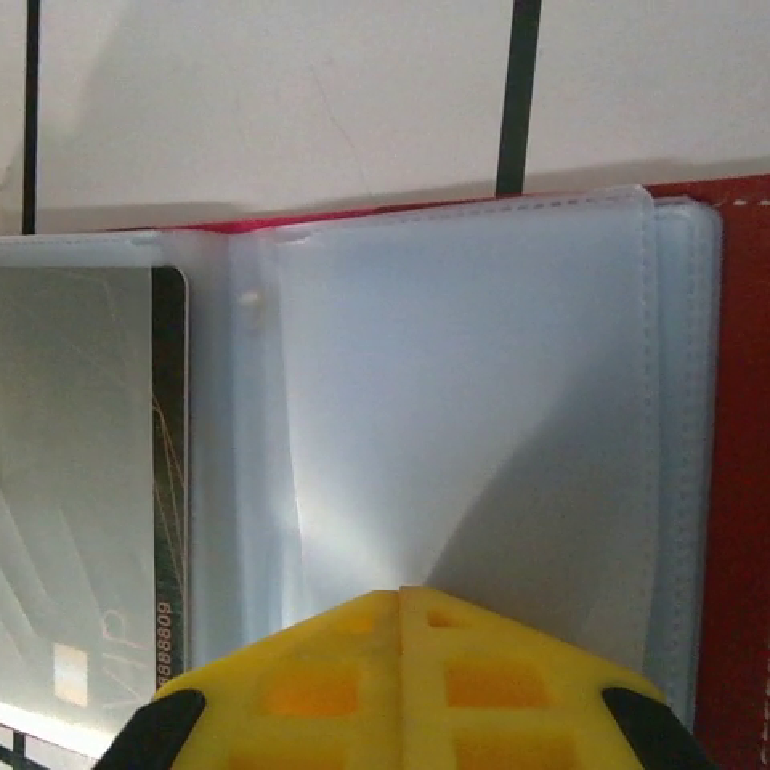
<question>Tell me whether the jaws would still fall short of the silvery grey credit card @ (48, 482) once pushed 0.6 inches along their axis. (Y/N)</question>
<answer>Y</answer>
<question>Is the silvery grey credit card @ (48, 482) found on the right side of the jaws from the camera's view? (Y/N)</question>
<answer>N</answer>
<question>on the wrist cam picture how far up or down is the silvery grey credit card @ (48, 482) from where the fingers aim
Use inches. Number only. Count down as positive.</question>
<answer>-0.2</answer>
